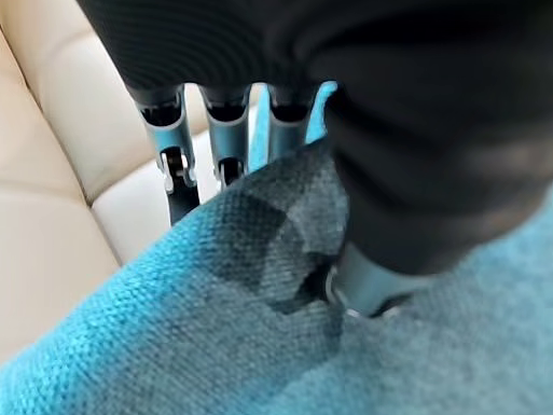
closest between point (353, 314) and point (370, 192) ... Point (370, 192).
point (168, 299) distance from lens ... 9.2 cm.
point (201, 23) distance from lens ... 6.7 cm.
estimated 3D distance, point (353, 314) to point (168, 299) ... 5.6 cm.
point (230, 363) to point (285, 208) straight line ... 4.9 cm.
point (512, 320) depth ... 10.7 cm.
